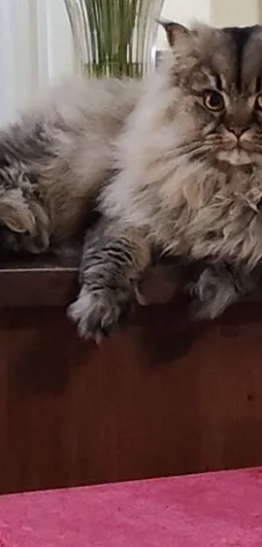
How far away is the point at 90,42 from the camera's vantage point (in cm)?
182

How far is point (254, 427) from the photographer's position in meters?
1.48

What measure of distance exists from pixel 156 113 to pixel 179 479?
0.44 metres

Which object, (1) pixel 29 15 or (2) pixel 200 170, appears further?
(1) pixel 29 15

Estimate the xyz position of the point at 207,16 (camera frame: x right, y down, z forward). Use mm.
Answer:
(137, -462, 2252)

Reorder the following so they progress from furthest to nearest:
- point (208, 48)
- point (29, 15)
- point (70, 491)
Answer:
point (29, 15)
point (208, 48)
point (70, 491)

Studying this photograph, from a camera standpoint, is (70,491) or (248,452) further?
(248,452)

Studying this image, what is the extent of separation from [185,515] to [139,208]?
0.43m

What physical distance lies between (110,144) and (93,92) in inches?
4.5

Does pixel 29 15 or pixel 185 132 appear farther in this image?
pixel 29 15

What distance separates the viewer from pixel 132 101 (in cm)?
159

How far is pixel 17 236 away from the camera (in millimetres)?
1462

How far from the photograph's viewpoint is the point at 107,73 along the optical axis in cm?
182

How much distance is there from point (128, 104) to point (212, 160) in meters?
0.22

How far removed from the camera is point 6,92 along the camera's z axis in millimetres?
2694

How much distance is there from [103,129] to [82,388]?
12.9 inches

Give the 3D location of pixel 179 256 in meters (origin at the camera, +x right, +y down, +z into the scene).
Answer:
(0.05, -0.02, 1.41)

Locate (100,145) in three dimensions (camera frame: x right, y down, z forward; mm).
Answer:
(-37, -156, 1529)

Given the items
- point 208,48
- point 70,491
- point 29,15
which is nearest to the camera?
point 70,491

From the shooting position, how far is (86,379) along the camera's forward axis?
56.6 inches

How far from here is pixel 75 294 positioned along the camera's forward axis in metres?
1.39

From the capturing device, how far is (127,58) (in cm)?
183

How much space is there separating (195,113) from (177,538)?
0.53m
